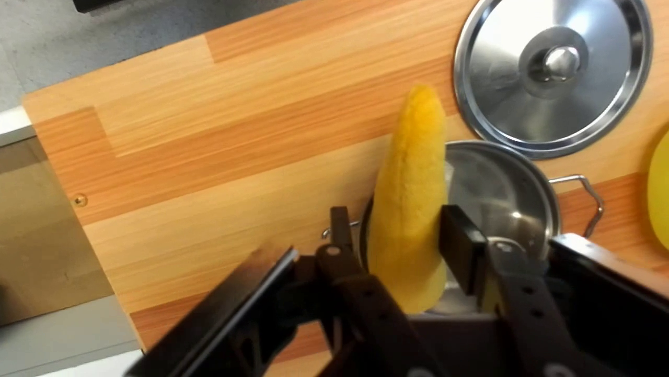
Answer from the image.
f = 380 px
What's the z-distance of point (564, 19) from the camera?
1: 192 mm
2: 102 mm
1
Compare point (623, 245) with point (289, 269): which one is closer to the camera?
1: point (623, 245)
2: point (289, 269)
2
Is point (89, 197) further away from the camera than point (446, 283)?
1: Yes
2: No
1
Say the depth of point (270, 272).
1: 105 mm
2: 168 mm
1
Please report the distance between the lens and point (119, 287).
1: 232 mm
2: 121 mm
1
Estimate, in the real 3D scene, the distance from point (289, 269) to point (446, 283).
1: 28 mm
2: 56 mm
2
